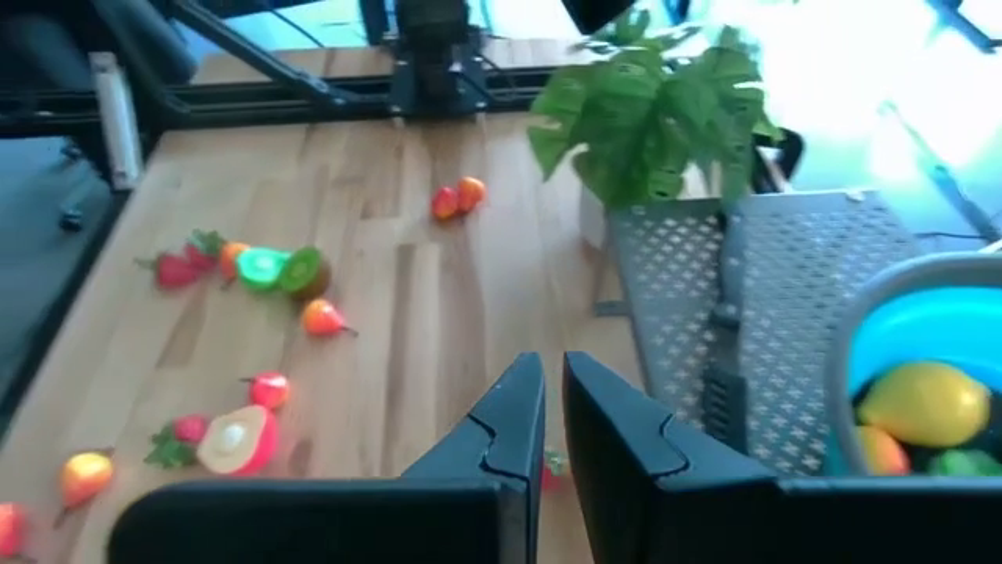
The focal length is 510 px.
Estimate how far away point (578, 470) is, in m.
0.09
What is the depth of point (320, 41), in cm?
78.6
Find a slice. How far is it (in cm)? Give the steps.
Pixel: (238, 447)
Endpoints: (202, 441), (276, 441)
Size in the image = 276 - 202 = 74 px
Physical size: about 5.5 cm
Depth = focal length * physical size / size in the image = 510 * 5.5 / 74 = 37.9 cm
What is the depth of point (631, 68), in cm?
35.0
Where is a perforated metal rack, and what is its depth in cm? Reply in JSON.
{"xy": [825, 235], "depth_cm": 36.3}
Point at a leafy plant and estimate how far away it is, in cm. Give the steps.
Pixel: (659, 112)
Endpoints: (536, 114), (762, 98)
Size in the image = sqrt((762 - 536)^2 + (114 - 98)^2) = 227 px
Physical size: about 16.5 cm
Depth = focal length * physical size / size in the image = 510 * 16.5 / 227 = 37.1 cm
